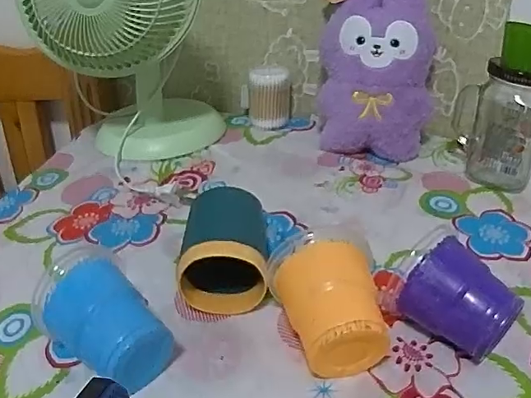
Q1. Estimate the purple cup seen at column 456, row 296's real width, not how big it looks in the image.
A. 0.077 meters B. 0.019 meters C. 0.038 meters
A1. A.

Q2. For the blue cup seen at column 107, row 322 and the purple cup seen at column 456, row 296, whose distance to the camera is larger?
A. the blue cup B. the purple cup
A2. B.

Q3. Calculate the distance from the blue cup seen at column 107, row 322 to the purple cup seen at column 456, row 296.
A. 0.468 meters B. 0.225 meters C. 0.052 meters D. 0.108 meters
A3. B.

Q4. From this vantage point, how far off is the orange cup seen at column 334, row 305?
A. 0.311 meters B. 0.607 meters
A4. A.

